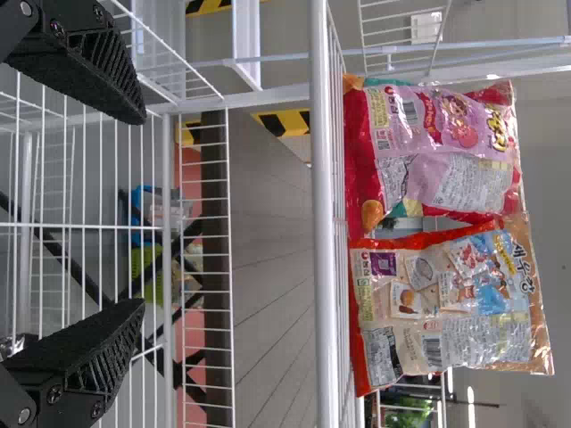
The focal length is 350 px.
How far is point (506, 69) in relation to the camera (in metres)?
0.41

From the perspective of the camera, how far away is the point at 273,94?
46.4 centimetres
